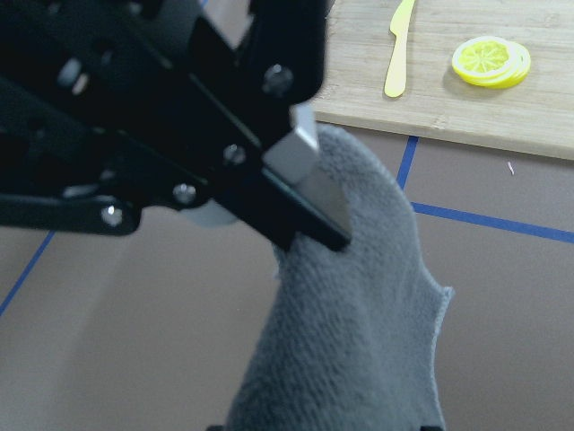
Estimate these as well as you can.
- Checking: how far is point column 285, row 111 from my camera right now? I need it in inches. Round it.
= 4
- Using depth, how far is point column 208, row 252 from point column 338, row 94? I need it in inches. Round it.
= 9
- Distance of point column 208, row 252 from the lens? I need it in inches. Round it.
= 17
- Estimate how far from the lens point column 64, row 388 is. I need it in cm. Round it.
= 41
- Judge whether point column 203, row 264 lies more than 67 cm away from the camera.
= Nope
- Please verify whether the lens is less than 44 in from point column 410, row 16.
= Yep
